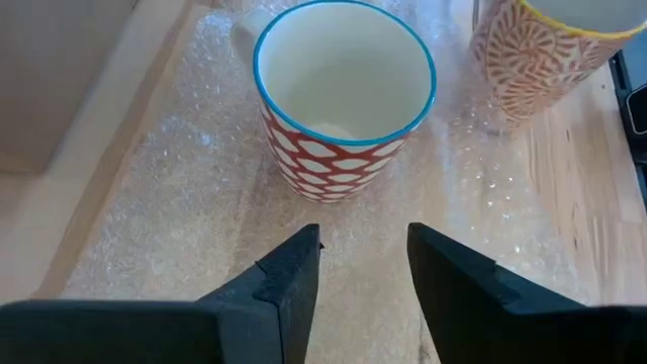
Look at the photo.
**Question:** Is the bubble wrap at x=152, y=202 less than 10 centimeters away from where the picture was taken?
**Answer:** Nope

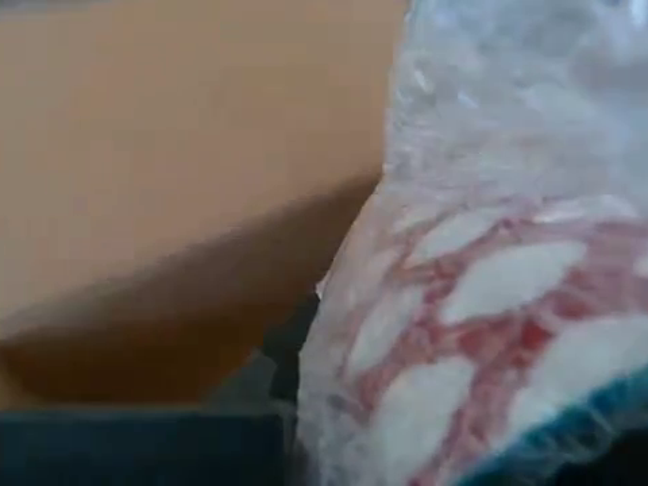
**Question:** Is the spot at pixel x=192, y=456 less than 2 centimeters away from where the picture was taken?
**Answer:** Nope

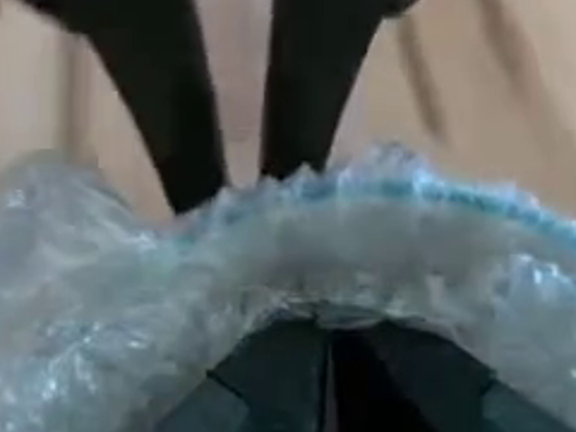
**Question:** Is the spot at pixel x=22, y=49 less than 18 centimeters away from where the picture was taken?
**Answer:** Nope

